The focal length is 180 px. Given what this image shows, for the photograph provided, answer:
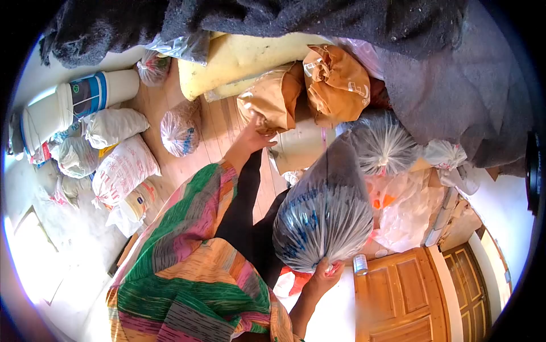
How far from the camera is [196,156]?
1178 mm

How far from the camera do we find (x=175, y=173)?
4.274 ft

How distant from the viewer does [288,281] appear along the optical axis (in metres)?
1.189

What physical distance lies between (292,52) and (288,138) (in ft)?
1.056

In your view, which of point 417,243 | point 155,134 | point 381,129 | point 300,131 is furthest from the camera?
point 155,134

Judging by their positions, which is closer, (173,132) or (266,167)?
(173,132)

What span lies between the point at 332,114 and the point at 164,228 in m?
0.425

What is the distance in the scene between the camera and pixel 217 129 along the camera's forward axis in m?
1.025

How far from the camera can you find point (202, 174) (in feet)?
1.154

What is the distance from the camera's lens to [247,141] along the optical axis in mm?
476

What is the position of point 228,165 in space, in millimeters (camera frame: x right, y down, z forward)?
(-105, -16, 404)

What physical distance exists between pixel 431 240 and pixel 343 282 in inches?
38.99

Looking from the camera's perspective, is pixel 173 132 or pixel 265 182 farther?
pixel 265 182

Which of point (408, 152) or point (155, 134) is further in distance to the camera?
point (155, 134)

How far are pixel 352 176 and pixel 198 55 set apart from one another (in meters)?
0.578

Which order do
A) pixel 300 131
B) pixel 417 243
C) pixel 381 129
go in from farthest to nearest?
pixel 417 243
pixel 300 131
pixel 381 129

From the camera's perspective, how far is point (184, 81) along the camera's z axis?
1.722 ft

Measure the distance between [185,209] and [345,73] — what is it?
0.450 metres

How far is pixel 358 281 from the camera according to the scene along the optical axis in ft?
3.841

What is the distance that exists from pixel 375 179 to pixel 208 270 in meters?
0.951

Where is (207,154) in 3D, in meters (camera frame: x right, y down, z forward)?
(-0.443, -0.120, 1.132)

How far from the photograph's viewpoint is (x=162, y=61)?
79.9cm

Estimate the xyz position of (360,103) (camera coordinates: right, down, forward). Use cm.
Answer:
(24.6, -19.0, 42.1)
